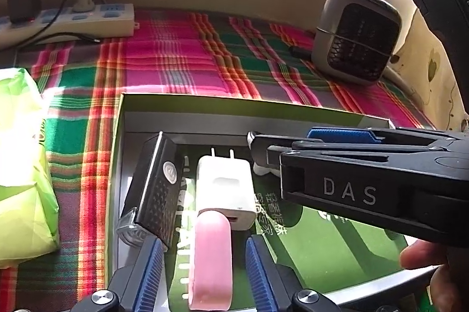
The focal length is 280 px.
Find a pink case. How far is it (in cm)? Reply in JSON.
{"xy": [211, 262], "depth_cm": 12.3}
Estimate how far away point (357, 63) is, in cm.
31.9
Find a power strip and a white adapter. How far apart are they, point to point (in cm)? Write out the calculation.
Power strip: pixel (107, 19), depth ~ 29.7 cm
White adapter: pixel (224, 184), depth ~ 15.9 cm
Difference across the image ~ 23.2 cm
Depth difference = 29.7 - 15.9 = 13.8 cm
Total distance = sqrt(difference across the image**2 + depth difference**2) = sqrt(23.2**2 + 13.8**2) = 27.0 cm
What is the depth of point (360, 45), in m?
0.301
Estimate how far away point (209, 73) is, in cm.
28.3
